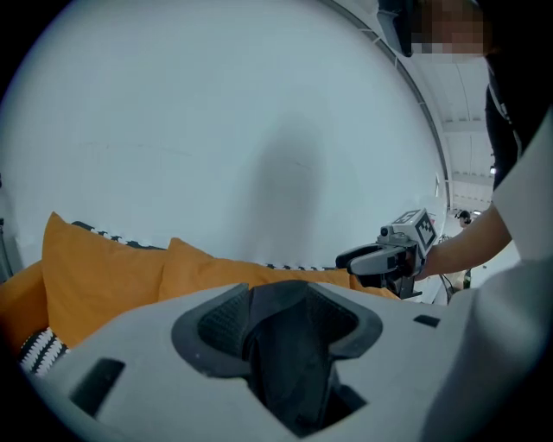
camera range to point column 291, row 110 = 0.368 meters
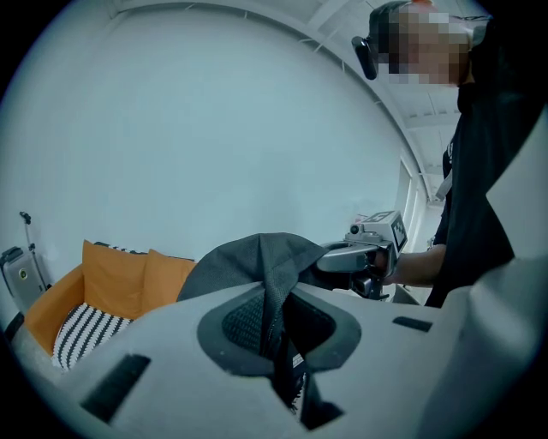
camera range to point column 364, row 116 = 0.949 meters
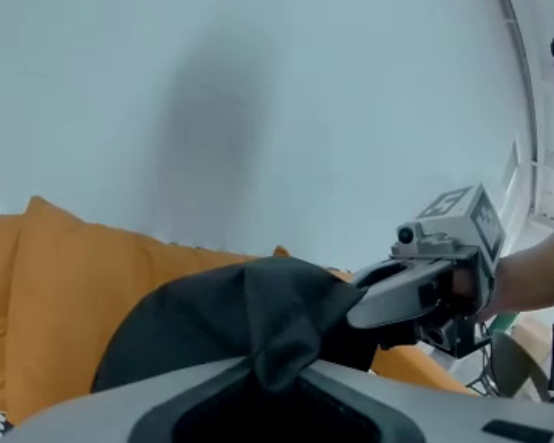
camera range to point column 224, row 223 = 0.582 meters
